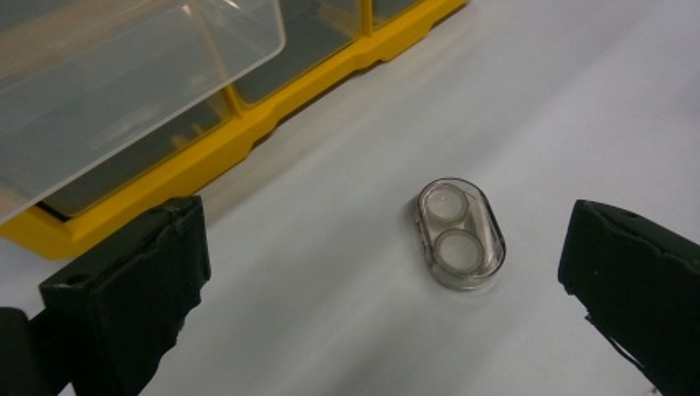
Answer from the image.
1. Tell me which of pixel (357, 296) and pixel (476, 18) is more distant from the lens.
pixel (476, 18)
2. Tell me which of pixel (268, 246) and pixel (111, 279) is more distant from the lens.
pixel (268, 246)
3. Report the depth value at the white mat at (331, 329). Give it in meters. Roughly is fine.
0.19 meters
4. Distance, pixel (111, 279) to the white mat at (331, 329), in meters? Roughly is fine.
0.14 meters
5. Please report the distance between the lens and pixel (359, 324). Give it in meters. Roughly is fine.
0.19 meters
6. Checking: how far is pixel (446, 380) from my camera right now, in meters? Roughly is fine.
0.17 meters
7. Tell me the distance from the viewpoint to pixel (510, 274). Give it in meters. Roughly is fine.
0.20 meters
